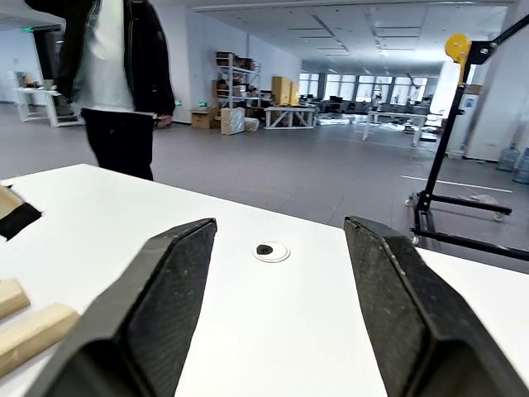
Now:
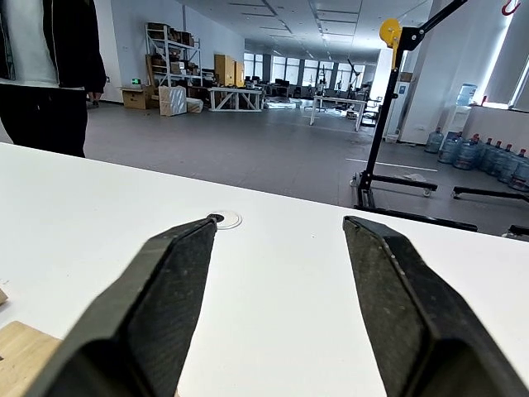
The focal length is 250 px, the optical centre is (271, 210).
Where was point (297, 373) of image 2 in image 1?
out of view
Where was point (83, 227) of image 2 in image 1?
hidden
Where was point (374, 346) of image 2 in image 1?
on the gripper
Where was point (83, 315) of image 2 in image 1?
on the gripper
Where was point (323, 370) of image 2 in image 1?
out of view
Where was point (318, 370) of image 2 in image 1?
out of view
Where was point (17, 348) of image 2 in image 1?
hidden
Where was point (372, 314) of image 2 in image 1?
on the gripper
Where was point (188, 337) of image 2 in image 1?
on the gripper
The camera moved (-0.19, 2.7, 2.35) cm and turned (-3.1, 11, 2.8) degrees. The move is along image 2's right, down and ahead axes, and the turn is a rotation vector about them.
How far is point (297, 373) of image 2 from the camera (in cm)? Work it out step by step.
Match in image 1: out of view, so can't triangulate
Depth: about 19.4 cm
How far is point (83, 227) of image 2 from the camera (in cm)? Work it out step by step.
Match in image 1: hidden, so can't triangulate
Depth: about 34.3 cm
